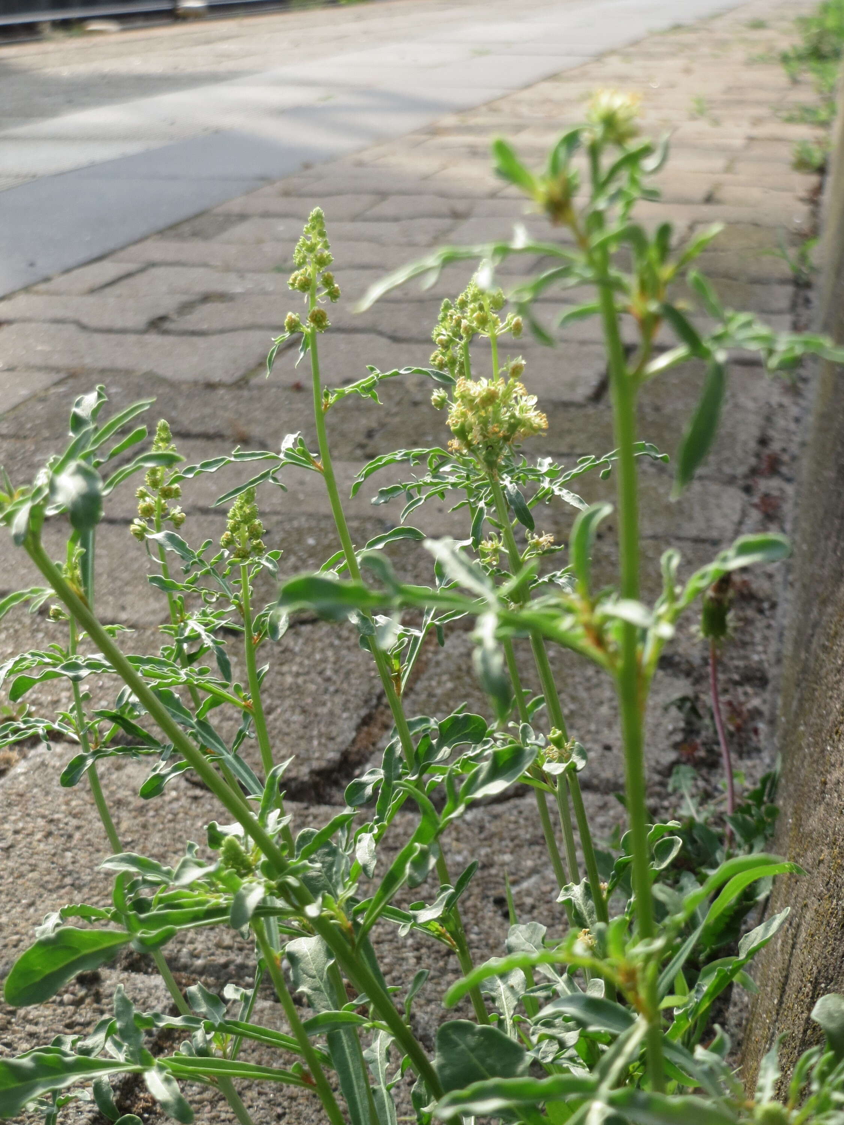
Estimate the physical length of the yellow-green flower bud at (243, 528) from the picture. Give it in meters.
0.027 m.

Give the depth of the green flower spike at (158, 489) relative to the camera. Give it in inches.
25.8 in.

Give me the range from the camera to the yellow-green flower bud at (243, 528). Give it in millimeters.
620 mm.

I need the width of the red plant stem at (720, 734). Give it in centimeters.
0.3 cm.

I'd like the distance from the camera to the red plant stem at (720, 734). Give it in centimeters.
85.1 cm.

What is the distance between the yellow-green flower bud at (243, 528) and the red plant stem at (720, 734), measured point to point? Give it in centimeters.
33.3 cm.

